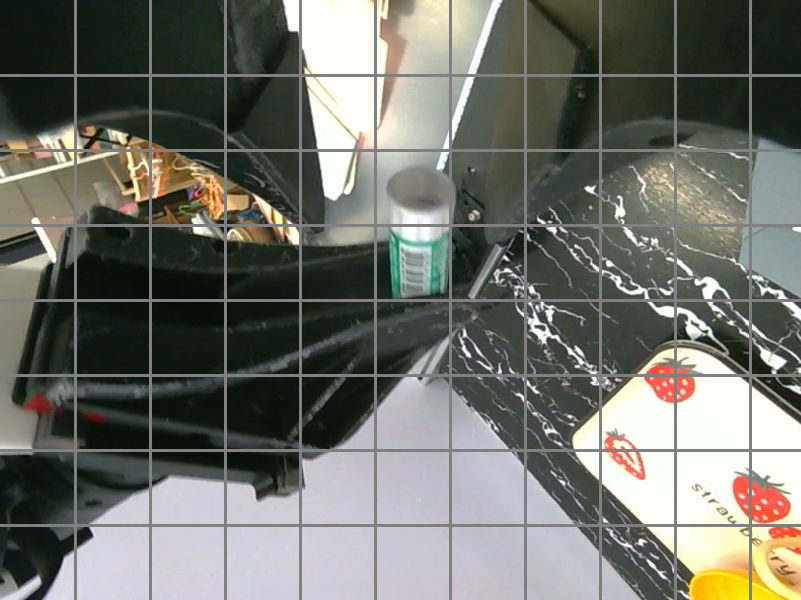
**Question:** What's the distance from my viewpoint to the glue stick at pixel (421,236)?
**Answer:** 13.8 cm.

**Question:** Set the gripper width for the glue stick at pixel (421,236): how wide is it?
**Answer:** 1.8 cm.

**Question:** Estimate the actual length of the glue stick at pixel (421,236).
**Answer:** 4.1 cm.

